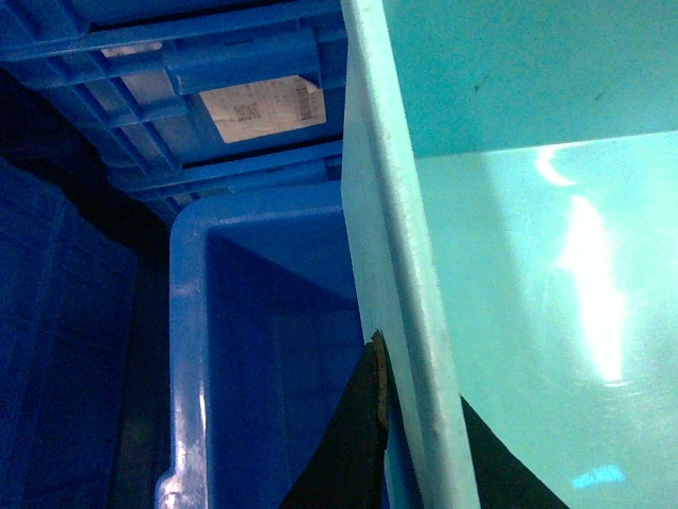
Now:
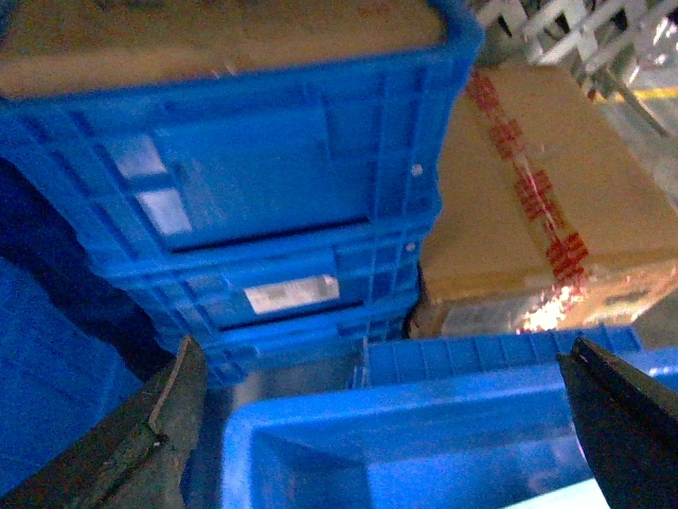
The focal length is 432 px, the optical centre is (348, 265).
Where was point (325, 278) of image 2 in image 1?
[307, 87]
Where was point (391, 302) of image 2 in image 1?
hidden
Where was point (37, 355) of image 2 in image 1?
out of view
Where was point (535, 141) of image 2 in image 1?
out of view
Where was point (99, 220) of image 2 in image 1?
out of view
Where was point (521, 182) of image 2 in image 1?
out of view
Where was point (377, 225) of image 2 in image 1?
out of view
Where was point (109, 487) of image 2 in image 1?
on the gripper
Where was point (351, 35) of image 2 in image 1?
out of view
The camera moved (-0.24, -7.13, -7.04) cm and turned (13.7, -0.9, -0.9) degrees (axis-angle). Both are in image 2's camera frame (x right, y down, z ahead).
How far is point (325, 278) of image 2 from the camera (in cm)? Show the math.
In image 1: (307, 87)
Lens distortion: small
Corrected for the turn = (307, 87) rotated by (-13.7, 0.9, 0.9) degrees = (318, 199)
Parallax in y = 199 - 278 = -79 px
Pixels from centre = 199 - 265 = -66 px
Depth = (focal length * move down - pixels from centre * move ahead) / parallax = (432 * (-7.13) - (-66) * (-7.04)) / (-79) = (-3080.16 - 464.64) / (-79) = -3544.8 / (-79) = 44.9 cm
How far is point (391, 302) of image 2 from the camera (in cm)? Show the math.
In image 1: hidden, so can't triangulate
Depth by eye ~ 51.8 cm
